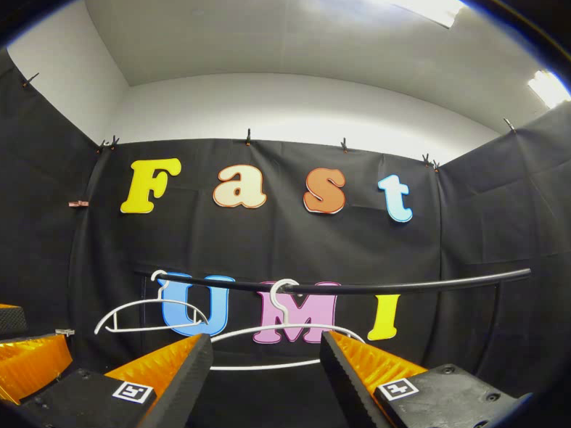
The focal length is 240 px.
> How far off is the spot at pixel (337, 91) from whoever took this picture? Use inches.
74.0
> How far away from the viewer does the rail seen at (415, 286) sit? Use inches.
11.4
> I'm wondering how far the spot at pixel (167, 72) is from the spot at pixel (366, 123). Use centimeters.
195.2
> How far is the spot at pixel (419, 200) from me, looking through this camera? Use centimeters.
113.2
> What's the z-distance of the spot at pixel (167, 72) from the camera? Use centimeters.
166.6
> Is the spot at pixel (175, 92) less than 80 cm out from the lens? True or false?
false
